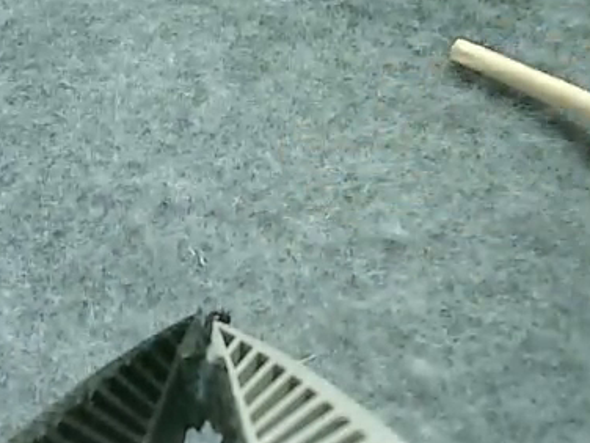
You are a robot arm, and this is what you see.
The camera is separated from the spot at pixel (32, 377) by 15.9 cm.
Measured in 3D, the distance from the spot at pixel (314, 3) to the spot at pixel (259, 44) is 1.9 cm.
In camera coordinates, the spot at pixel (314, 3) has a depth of 19.0 cm.
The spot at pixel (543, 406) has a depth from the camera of 15.0 cm.
